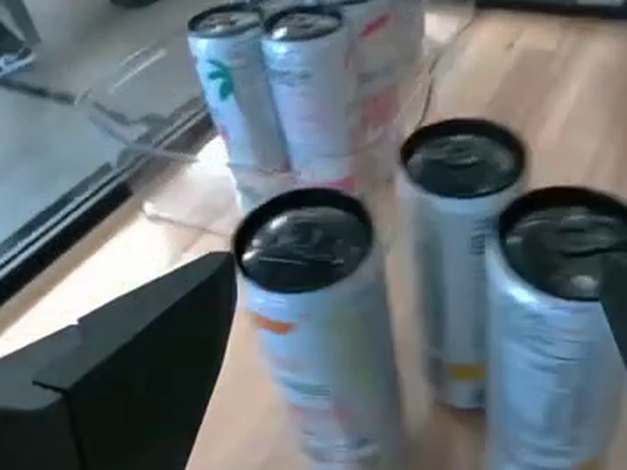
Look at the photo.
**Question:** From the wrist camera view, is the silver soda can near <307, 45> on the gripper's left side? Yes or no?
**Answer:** yes

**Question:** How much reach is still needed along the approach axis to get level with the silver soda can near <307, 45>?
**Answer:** 26.2 cm

